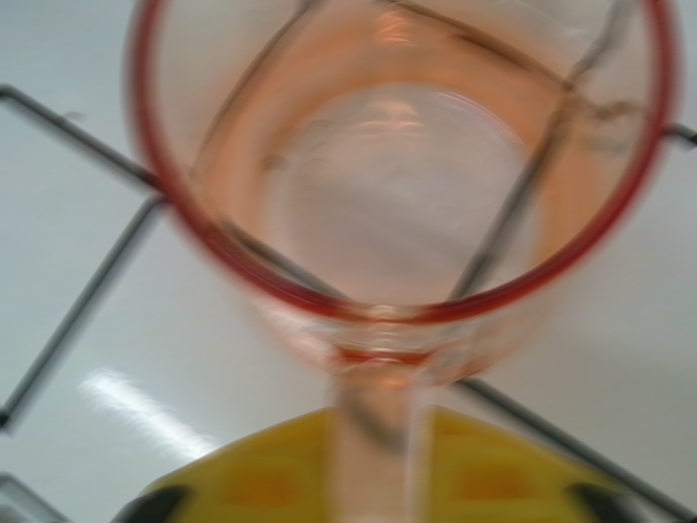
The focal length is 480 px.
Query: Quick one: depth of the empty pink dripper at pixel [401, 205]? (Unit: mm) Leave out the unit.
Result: 145
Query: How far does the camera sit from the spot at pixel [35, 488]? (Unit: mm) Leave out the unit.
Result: 147
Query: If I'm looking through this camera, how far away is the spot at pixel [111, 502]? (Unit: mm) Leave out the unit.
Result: 144
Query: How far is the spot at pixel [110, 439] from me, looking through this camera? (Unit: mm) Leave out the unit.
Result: 147
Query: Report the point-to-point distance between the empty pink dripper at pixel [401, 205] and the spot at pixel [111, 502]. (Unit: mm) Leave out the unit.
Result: 123
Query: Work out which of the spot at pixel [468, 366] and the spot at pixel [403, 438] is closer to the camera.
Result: spot at pixel [403, 438]
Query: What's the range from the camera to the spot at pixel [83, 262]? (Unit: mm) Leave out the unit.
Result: 158
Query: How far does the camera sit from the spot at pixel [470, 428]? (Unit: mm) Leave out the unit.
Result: 80
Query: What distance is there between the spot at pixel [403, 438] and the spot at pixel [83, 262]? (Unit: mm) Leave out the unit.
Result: 136
